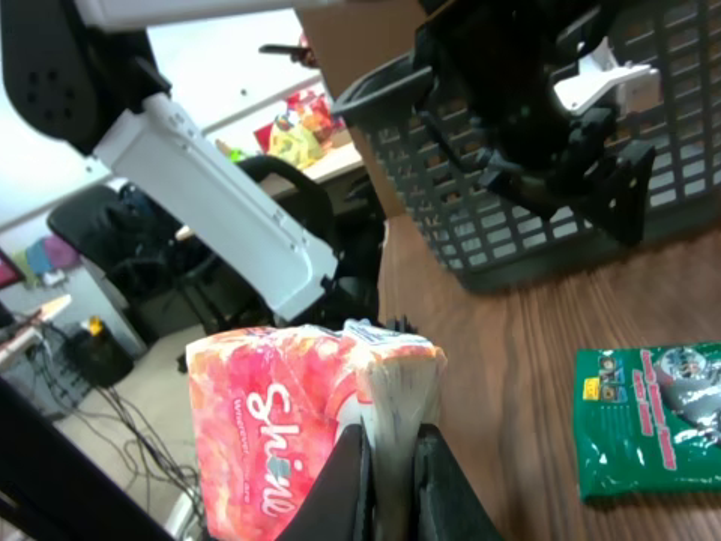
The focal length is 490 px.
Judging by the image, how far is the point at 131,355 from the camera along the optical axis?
10.996 feet

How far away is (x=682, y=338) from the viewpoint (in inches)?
16.03

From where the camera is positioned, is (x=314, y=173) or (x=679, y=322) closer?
(x=679, y=322)

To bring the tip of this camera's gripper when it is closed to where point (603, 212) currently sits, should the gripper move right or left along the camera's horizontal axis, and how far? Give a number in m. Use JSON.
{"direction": "right", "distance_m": 0.160}

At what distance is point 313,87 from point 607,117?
208.9 cm

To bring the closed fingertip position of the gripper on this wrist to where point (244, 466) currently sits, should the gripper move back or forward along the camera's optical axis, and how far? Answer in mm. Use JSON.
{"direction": "forward", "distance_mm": 22}

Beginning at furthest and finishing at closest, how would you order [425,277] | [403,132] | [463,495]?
1. [425,277]
2. [403,132]
3. [463,495]

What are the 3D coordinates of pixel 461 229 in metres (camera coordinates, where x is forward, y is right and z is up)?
(0.556, 0.118, 0.048)

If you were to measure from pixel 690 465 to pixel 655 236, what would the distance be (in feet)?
1.018

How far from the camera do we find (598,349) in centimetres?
41.9

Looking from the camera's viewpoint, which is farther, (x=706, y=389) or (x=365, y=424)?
(x=706, y=389)

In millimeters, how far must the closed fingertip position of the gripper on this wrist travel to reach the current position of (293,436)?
25

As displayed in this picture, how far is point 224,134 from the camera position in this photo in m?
2.346

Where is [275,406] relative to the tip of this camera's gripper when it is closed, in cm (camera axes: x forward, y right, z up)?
(1.6, -2.5, 0.4)

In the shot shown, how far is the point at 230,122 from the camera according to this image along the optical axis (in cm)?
232.1

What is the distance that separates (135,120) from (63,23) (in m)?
0.066

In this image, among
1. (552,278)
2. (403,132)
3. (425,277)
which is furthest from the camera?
(425,277)

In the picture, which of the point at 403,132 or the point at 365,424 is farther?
the point at 403,132

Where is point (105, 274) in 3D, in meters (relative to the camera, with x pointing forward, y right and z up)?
(2.533, -1.273, -0.018)

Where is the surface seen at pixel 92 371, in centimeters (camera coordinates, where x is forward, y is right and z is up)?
(302.2, -159.8, -60.7)

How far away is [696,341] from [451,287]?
309 mm

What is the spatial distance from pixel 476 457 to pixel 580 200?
23.0cm

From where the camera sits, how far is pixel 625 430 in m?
0.344

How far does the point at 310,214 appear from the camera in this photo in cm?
174.4

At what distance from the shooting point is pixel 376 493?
82 mm

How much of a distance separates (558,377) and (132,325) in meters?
3.331

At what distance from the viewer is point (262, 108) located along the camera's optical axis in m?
2.290
